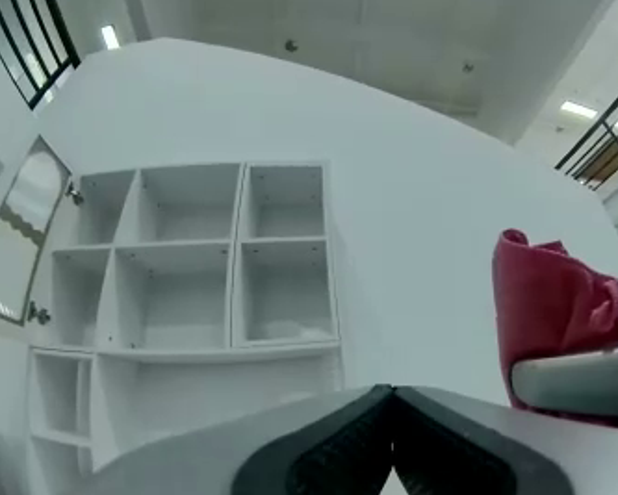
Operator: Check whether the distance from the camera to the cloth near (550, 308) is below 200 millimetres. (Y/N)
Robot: Y.
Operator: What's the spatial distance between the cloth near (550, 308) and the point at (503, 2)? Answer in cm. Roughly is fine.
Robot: 536 centimetres.
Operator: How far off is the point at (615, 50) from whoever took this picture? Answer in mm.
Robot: 2319 millimetres.
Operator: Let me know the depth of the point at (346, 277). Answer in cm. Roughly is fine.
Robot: 105 centimetres.
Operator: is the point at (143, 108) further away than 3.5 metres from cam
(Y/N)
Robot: N.
